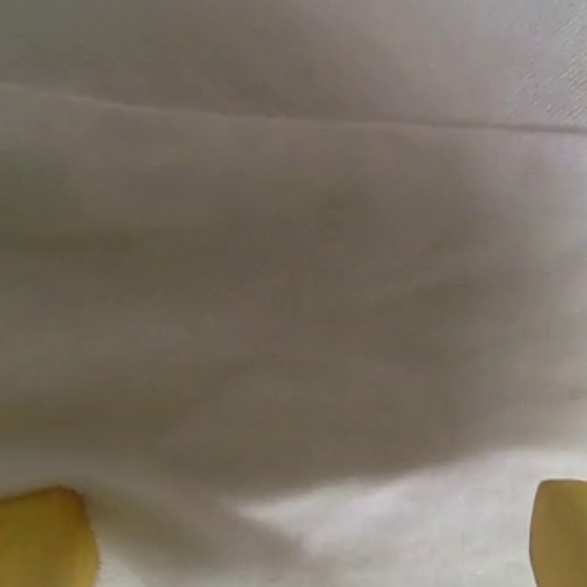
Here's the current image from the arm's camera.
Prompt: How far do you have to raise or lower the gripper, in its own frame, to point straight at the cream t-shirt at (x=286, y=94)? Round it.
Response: 5 centimeters up

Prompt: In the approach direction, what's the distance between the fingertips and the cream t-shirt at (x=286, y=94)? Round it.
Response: 3 centimeters

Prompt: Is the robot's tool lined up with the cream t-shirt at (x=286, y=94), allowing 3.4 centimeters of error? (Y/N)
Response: N

